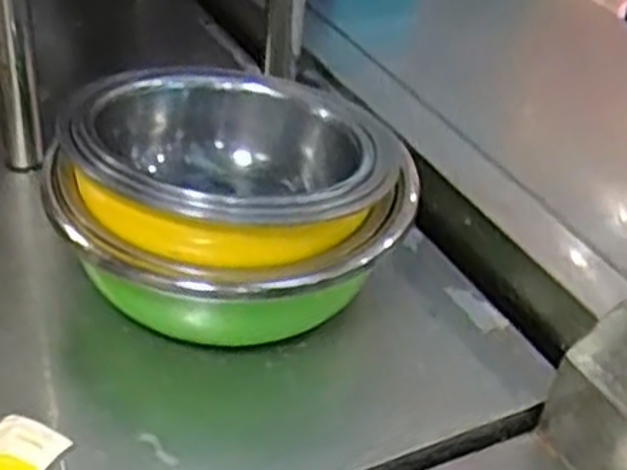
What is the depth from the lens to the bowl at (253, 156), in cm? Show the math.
Edges: (60, 126), (401, 167)
Actual size across the view ≈ 25.1 cm
Size in pixels = √((401 - 60)² + (167 - 126)²) = 343 px
Focal length ≈ 940 px
Depth = focal length × actual size / size in pixels = 940 × 25.1 / 343 = 68.8 cm
